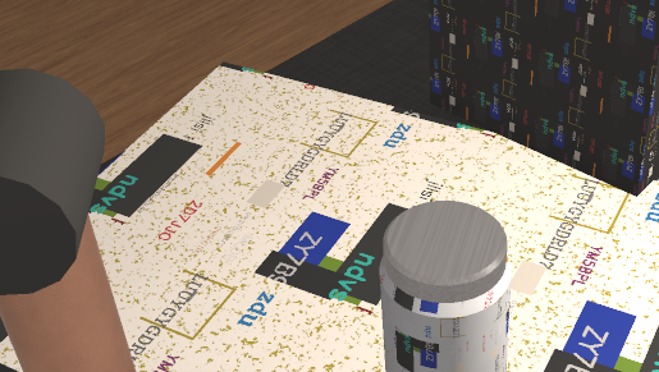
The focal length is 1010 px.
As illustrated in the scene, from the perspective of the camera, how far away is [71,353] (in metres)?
0.44

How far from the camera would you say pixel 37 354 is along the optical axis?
0.44m

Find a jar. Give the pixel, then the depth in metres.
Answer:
[445, 325], 0.454 metres

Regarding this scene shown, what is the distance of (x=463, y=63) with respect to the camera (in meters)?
0.71

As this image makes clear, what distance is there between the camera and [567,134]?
2.220 feet

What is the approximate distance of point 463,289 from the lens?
1.456ft

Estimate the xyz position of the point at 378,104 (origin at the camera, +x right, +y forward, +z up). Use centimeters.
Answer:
(3.7, 76.5, 6.2)

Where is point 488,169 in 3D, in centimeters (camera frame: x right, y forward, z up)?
(10.9, 69.6, 1.1)

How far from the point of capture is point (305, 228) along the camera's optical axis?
2.181 ft

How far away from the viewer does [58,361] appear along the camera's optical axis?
43.9cm

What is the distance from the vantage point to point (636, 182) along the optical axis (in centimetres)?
65.5
